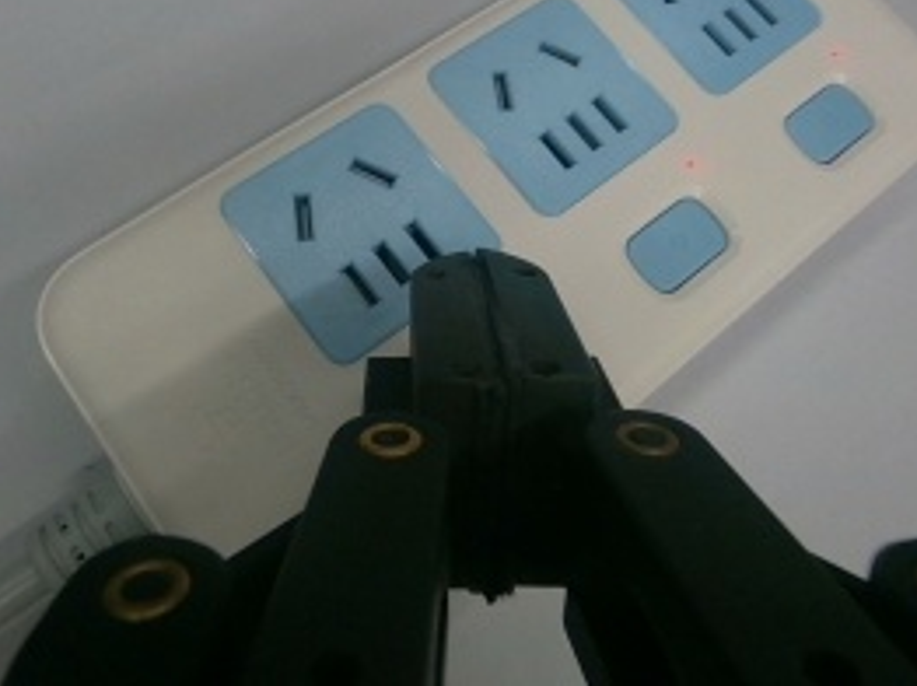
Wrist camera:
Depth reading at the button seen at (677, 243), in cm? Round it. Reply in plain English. From the lens, the button seen at (677, 243) is about 13 cm away.
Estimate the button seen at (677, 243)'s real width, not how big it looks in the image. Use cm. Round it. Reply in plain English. The real width of the button seen at (677, 243) is roughly 1 cm.
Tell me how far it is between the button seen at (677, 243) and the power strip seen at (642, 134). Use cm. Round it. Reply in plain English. The straight-line distance between the button seen at (677, 243) and the power strip seen at (642, 134) is 2 cm.
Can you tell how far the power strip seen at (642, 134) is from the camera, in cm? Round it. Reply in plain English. The estimated depth of the power strip seen at (642, 134) from the camera is 13 cm.
